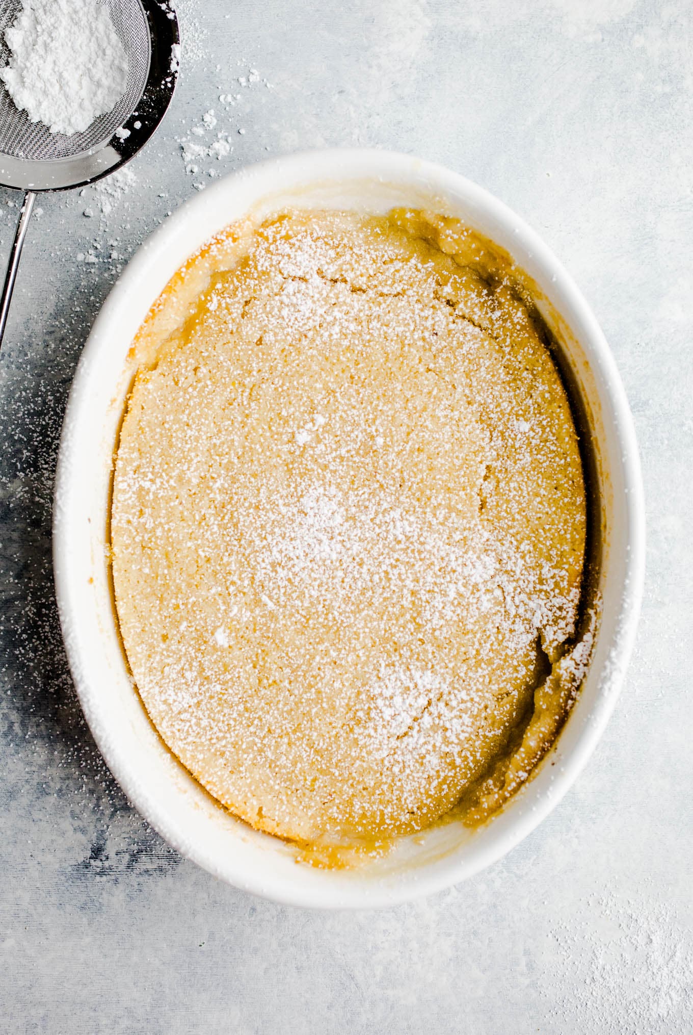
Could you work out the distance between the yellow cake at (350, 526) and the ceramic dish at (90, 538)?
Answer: 87 mm.
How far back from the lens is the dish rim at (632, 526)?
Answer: 287 mm.
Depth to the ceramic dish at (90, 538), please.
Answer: 296 mm.
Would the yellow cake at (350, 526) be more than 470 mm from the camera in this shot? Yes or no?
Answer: No.
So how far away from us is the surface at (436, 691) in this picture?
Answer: 300 mm.
